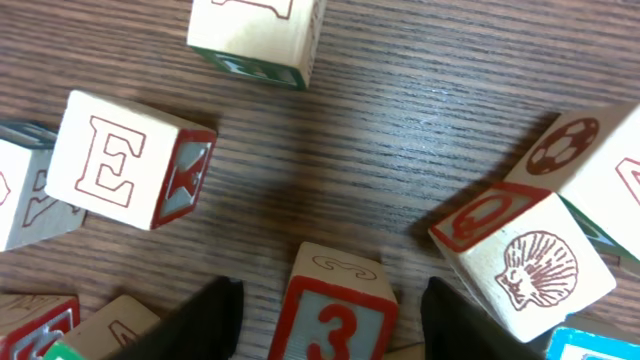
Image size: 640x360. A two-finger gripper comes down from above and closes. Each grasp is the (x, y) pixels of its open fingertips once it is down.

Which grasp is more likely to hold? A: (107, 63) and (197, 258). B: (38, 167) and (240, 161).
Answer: A

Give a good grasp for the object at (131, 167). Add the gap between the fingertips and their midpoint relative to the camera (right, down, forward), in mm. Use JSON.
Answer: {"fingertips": [[141, 81], [171, 236]], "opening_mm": 53, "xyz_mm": [-55, -7, 108]}

